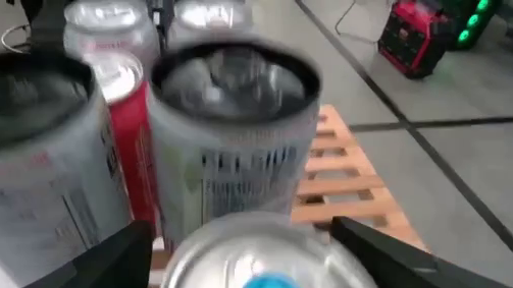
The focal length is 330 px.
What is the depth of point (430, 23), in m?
1.929
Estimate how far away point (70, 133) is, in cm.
9.3
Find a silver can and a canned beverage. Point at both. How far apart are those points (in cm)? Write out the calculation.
Silver can: at (215, 19), depth ≈ 21.8 cm
Canned beverage: at (2, 125), depth ≈ 9.3 cm
Offset in the image plane ≈ 11.2 cm
Depth offset = 21.8 - 9.3 = 12.5 cm
Total distance = √(offset in the image plane² + depth offset²) = √(11.2² + 12.5²) = 16.8 cm
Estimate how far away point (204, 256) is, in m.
0.080
